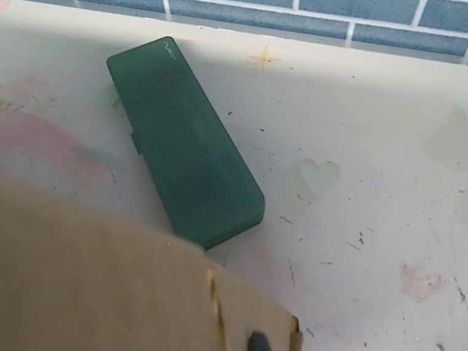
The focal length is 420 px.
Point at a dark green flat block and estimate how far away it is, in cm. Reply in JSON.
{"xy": [186, 140], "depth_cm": 33.6}
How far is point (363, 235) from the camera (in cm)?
31.2
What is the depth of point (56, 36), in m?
0.458
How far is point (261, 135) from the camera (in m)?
0.370
